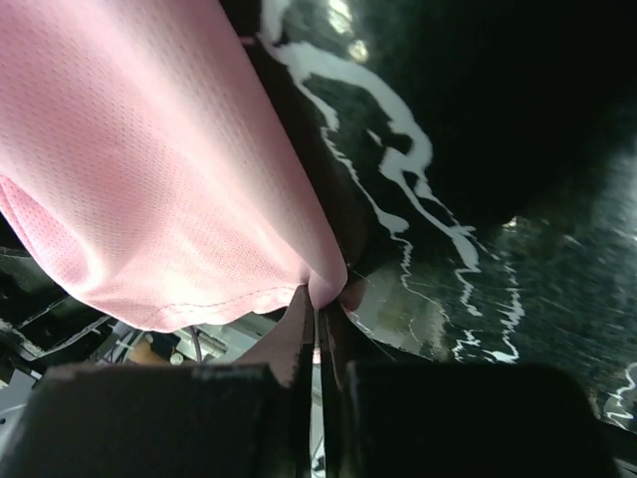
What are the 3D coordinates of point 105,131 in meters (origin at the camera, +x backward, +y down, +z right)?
(-0.088, -0.025, -0.049)

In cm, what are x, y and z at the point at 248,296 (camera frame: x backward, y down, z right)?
(-15.0, 2.0, -2.9)

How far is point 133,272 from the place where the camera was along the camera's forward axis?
14.2 cm

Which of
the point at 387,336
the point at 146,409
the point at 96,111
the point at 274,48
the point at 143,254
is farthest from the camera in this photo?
the point at 387,336

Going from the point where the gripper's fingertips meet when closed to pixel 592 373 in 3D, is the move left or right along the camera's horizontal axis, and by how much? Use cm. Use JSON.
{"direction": "right", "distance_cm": 7.1}

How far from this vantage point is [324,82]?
2.25 inches

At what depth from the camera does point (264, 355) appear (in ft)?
0.27

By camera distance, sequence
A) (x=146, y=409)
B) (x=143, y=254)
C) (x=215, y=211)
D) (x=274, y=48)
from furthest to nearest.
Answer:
(x=143, y=254)
(x=215, y=211)
(x=274, y=48)
(x=146, y=409)

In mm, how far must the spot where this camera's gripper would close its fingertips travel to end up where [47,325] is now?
153

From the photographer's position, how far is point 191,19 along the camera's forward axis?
0.05m

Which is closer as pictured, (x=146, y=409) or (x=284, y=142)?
(x=146, y=409)

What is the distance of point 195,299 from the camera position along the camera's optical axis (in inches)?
6.21

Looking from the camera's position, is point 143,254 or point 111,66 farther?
point 143,254

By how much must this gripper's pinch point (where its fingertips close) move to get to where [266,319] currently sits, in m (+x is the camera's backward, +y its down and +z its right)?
(-0.137, 0.036, -0.039)

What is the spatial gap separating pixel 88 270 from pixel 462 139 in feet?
0.43

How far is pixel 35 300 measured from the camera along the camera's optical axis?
0.19m

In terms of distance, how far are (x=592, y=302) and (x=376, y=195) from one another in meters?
0.04

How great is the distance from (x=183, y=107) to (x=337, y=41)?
30mm

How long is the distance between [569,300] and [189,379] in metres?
0.07

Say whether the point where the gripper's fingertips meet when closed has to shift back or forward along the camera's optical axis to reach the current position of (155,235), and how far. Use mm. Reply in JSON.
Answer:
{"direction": "back", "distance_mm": 25}

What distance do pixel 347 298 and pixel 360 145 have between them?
0.289 ft

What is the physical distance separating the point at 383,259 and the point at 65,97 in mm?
79

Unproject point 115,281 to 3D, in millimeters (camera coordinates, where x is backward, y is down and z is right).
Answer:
(-144, 14, -77)

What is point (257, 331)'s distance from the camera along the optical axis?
353 mm

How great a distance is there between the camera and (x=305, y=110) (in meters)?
0.07

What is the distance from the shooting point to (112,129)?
0.285 ft

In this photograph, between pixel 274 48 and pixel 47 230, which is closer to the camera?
pixel 274 48
